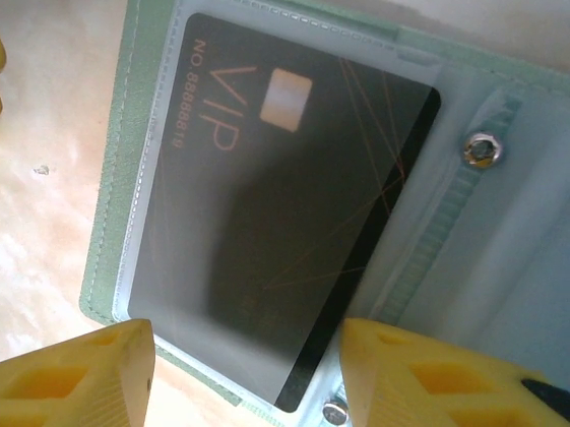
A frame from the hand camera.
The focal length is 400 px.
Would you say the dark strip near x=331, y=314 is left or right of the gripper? Right
